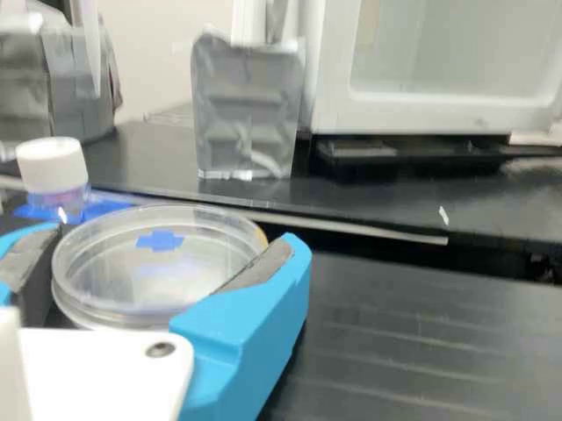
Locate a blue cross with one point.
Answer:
(160, 241)

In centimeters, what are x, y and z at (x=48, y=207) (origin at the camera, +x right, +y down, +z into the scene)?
(-16.4, -0.2, 27.0)

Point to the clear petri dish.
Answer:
(115, 279)

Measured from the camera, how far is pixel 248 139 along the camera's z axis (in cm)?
35.0

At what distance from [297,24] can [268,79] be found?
9.3cm

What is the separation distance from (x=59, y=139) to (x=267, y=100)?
22.3 cm

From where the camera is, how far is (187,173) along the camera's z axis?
370mm

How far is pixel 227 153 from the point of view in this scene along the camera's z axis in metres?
0.353

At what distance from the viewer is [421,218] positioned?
299 millimetres

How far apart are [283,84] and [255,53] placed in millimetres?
34

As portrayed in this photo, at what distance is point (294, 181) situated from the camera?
361mm

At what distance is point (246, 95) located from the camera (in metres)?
0.333

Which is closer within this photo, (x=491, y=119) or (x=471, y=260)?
(x=471, y=260)

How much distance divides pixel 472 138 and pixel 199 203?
1.059ft

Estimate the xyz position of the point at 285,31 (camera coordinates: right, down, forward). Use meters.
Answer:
(0.001, -0.191, 0.408)

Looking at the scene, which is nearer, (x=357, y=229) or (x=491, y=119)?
(x=357, y=229)

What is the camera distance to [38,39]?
0.349 metres

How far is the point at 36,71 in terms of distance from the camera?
0.361 metres
